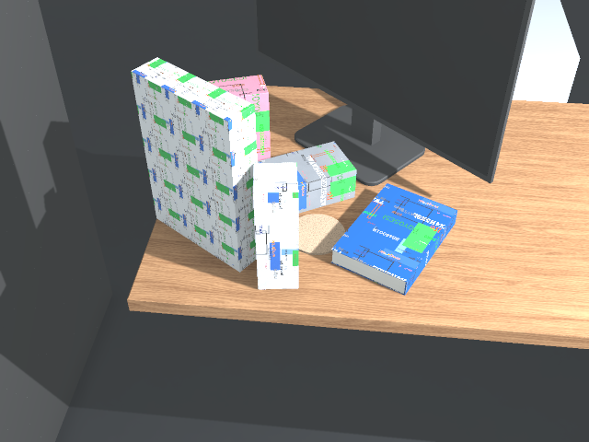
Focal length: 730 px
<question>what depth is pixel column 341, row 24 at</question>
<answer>It's roughly 4.3 ft from the lens.</answer>
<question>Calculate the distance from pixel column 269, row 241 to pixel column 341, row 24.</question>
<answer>Straight line: 1.5 ft.</answer>
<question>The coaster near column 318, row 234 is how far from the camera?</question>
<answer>It's about 4.1 ft away.</answer>
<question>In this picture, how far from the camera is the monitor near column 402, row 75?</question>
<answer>It's roughly 4.1 ft from the lens.</answer>
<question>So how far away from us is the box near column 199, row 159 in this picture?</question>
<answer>Looks like 3.6 ft.</answer>
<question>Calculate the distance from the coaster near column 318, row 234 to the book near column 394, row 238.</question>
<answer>Estimated: 0.4 ft.</answer>
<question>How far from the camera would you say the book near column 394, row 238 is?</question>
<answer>The depth is 4.0 ft.</answer>
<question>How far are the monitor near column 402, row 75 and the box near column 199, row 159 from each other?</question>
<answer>That's roughly 1.3 ft.</answer>
